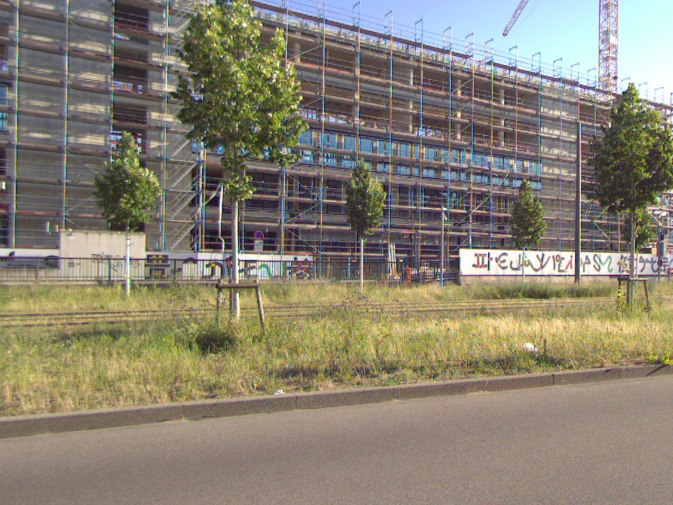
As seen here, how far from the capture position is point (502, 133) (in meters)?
64.4

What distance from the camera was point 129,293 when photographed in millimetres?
20413

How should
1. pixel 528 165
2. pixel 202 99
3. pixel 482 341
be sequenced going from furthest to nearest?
pixel 528 165 > pixel 202 99 > pixel 482 341

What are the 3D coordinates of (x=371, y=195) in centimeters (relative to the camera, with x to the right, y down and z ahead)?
(171, -255, 2731)

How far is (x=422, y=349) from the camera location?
26.8 feet

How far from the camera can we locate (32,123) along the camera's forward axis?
40734 mm

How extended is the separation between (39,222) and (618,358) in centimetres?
4075

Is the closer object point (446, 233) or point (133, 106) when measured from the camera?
point (133, 106)

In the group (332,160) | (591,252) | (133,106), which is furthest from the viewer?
(591,252)

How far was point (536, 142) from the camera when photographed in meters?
59.6

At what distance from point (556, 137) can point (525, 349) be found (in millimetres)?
58492

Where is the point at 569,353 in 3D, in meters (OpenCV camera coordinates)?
(3.18, 1.32, 7.70)

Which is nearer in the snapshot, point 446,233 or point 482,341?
point 482,341

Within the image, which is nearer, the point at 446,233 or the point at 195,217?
the point at 195,217

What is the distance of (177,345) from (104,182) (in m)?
15.7

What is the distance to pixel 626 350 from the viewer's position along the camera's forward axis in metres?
7.81

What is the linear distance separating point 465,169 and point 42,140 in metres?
34.3

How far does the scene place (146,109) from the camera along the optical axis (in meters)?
43.6

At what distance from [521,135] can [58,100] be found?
43120mm

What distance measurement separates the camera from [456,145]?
54.9 metres

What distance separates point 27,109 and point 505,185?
4025cm

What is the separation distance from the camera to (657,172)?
13180 mm

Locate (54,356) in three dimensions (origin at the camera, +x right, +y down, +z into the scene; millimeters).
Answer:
(-3658, 1315, 8342)
